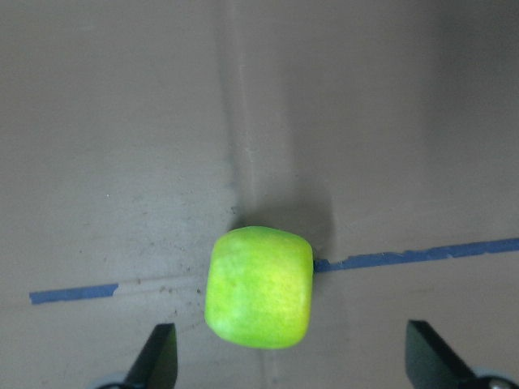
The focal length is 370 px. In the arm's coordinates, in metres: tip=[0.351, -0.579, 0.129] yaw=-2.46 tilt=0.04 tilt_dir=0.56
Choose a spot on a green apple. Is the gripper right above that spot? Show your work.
Green apple: at (258, 296)
Going straight down, the gripper lands at: (285, 282)
Error right in the image ≈ -0.016 m
Error up in the image ≈ -0.007 m
Image right, in the arm's axes = (cos(yaw), sin(yaw)) = (cos(-2.46), sin(-2.46)) = (-0.777, -0.630)
Image up, in the arm's axes = (-sin(yaw), cos(yaw)) = (0.630, -0.777)
Move = error right × image right + error up × image up = -0.016 × (-0.777, -0.630) + (-0.007) × (0.630, -0.777) = (0.008, 0.016) m
Target = tip + move = (0.351, -0.579) + (0.008, 0.016) = (0.359, -0.563) m
Length of the move = √(0.008² + 0.016²) = 0.018 m
Lined up (within 0.02 m)? 0.018 < 0.02, so yes
